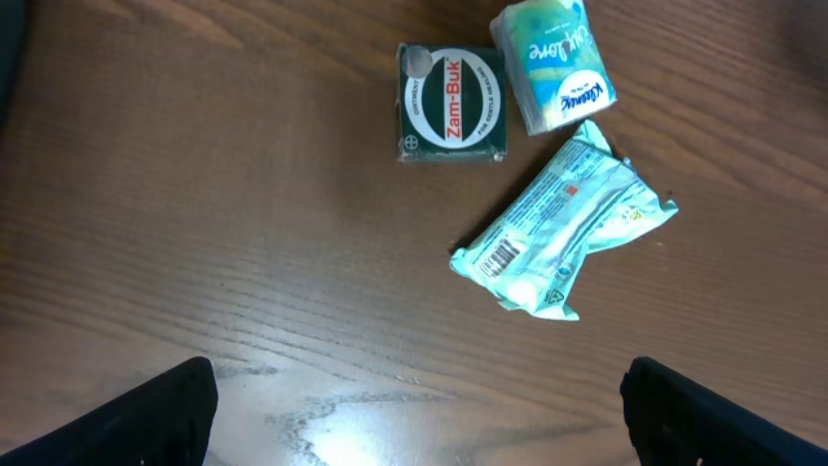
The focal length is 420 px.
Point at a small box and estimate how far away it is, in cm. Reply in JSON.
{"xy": [453, 77], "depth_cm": 23.8}
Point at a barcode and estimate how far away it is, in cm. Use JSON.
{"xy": [507, 253], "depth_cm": 24.4}
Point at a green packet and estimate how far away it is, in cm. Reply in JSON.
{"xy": [588, 206], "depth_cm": 24.1}
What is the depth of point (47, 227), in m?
0.23
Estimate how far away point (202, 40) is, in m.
0.24
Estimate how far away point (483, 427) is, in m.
0.27
